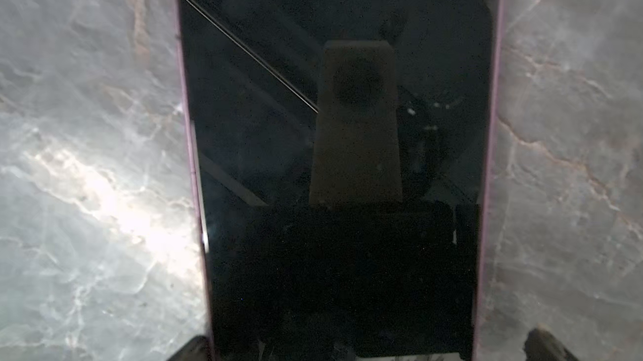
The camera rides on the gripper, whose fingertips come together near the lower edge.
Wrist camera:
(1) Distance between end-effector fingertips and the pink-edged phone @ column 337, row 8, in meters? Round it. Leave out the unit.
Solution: 0.09
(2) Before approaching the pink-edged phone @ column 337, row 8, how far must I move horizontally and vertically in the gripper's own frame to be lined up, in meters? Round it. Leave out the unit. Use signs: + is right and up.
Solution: -0.01, 0.08
